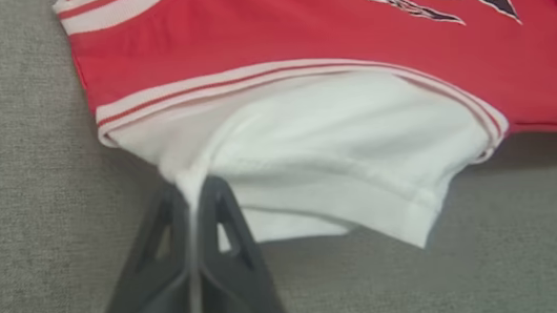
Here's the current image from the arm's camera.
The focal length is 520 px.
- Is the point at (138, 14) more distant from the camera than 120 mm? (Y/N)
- Y
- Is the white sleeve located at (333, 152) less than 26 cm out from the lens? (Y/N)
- Y
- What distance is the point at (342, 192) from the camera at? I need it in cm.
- The point at (342, 192) lies at roughly 15.2 cm from the camera.
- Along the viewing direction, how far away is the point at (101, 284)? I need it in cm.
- The camera is separated from the point at (101, 284) by 19.8 cm.
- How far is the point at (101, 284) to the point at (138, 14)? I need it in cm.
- The point at (138, 14) lies at a distance from the point at (101, 284) of about 13.0 cm.
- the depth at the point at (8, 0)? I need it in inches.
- The depth of the point at (8, 0) is 9.1 in.
